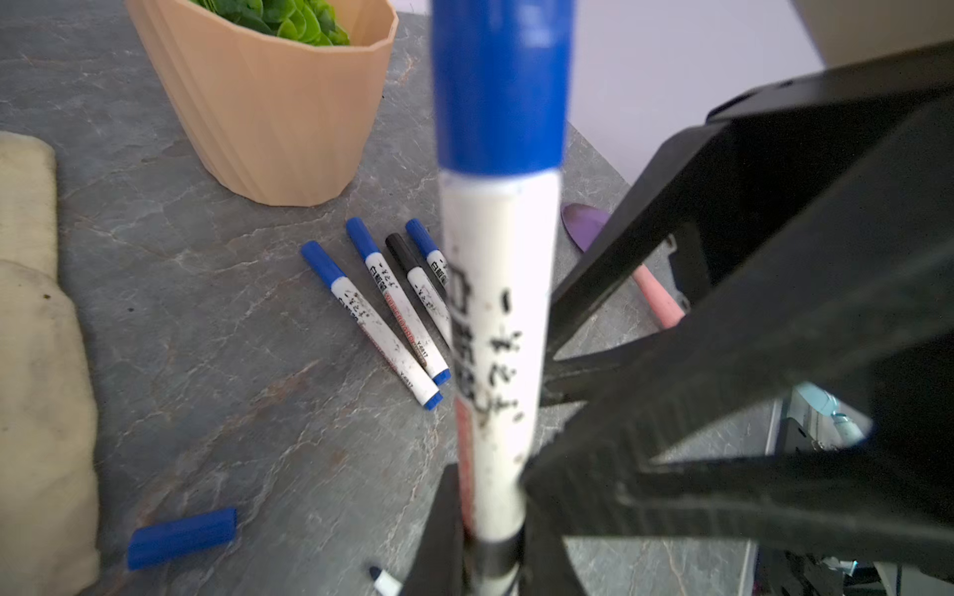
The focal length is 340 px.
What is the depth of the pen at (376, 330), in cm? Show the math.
Real span ≈ 13.7 cm
Edge pixels: (306, 242), (436, 405)
Span in the image = √((436 - 306)² + (405 - 242)²) = 208 px
Depth = focal length · real span / span in the image = 340 · 13.7 / 208 = 22.4 cm
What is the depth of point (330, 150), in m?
0.218
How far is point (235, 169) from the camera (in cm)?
21.3
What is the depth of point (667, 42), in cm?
47.0
